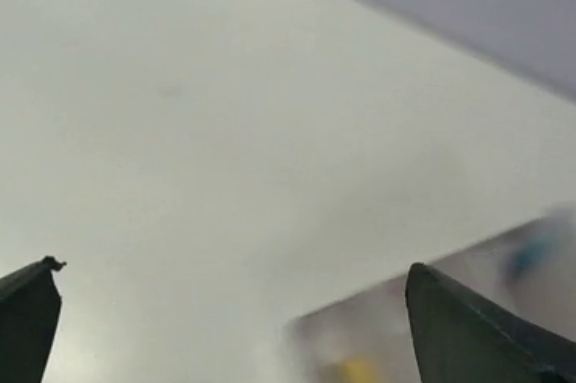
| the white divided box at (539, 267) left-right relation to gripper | right |
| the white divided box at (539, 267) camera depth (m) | 0.328 |
